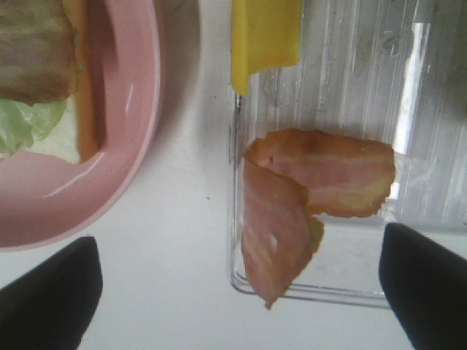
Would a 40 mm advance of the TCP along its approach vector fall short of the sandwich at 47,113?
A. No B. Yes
B
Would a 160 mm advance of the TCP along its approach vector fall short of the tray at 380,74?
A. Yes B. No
B
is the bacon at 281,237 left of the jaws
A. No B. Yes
A
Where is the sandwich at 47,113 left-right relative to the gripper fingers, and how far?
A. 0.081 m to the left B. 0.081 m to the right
A
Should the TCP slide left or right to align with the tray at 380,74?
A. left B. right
B
